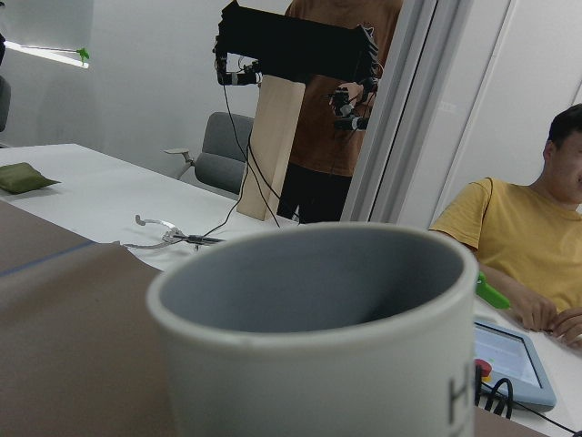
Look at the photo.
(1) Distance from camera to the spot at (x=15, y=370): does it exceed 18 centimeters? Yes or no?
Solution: Yes.
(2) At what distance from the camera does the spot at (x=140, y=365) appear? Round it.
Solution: Maybe 43 centimeters.
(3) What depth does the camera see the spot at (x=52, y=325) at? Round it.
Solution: 46 centimeters or so.
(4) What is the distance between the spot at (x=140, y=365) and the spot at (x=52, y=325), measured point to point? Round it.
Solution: Straight line: 11 centimeters.
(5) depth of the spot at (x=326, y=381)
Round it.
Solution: 9 centimeters from the camera.
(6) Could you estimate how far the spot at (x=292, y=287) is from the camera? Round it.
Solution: Around 16 centimeters.
